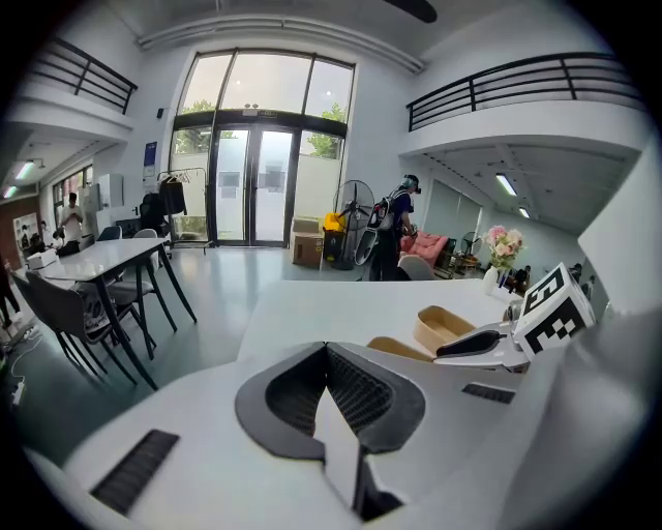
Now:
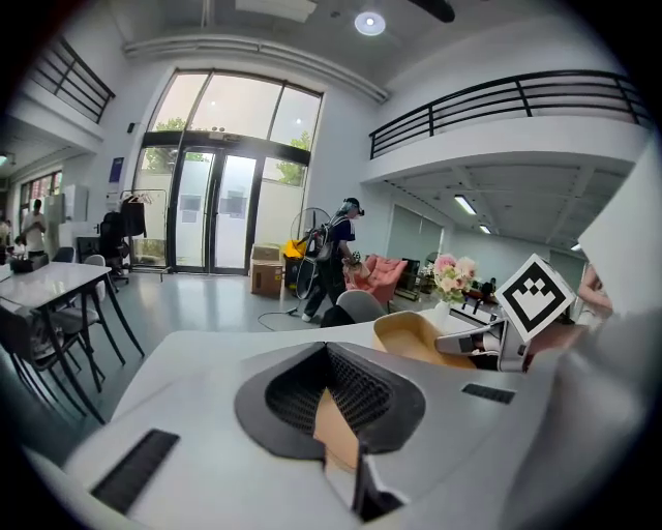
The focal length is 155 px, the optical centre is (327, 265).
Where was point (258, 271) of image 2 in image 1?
[299, 243]
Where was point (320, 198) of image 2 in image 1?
[358, 170]
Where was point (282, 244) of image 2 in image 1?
[321, 217]
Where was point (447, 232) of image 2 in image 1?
[485, 212]
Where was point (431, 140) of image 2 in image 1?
[473, 115]
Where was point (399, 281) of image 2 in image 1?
[438, 256]
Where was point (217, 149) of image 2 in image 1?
[252, 126]
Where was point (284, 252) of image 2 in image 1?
[323, 224]
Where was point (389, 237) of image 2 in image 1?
[426, 213]
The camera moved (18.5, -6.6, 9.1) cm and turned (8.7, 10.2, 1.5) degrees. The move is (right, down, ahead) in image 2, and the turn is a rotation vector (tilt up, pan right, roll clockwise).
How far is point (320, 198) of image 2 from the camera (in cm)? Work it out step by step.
In image 1: (358, 170)
Lens distortion: too large to triangulate
Depth ≈ 298.2 cm
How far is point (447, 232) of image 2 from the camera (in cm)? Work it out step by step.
In image 1: (485, 212)
Lens distortion: too large to triangulate
Depth ≈ 517.8 cm
